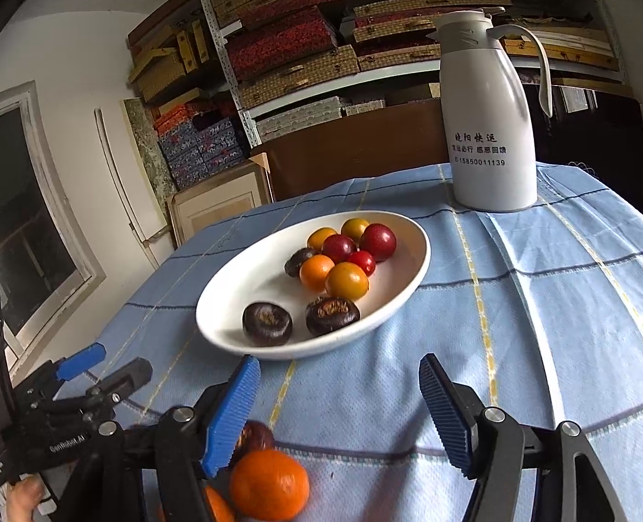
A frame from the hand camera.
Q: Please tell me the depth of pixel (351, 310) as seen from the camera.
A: Roughly 0.219 m.
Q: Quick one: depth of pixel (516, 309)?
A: Roughly 0.191 m.
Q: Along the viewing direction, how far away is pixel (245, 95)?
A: Roughly 1.105 m.
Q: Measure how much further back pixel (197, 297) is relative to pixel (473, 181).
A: Roughly 0.053 m.
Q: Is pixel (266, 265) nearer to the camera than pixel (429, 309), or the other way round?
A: Pixel (429, 309).
